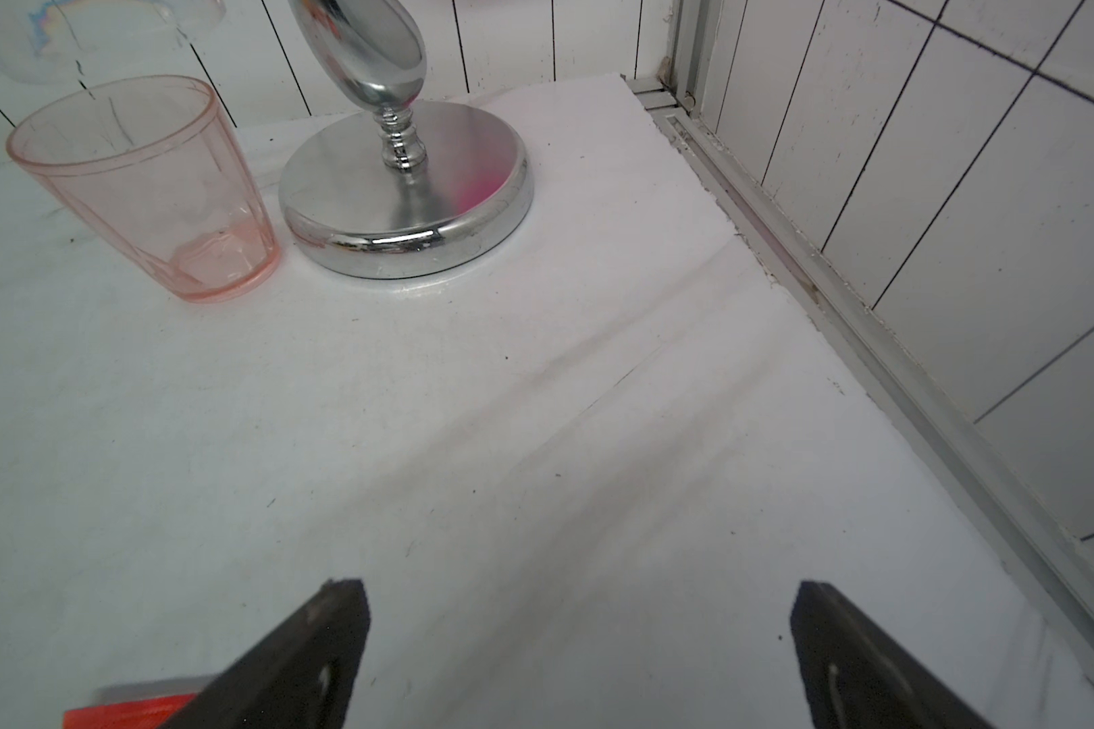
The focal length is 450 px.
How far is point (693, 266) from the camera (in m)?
0.263
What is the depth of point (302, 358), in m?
0.218
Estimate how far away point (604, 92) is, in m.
0.405
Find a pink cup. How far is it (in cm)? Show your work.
Pixel: (171, 160)
Opposite edges: (108, 240), (220, 112)
Size in the image = √((220 - 108)² + (240 - 112)²) = 170 px
Real size ≈ 7.2 cm
Distance = focal length × real size / size in the image = 450 × 7.2 / 170 = 19.1 cm
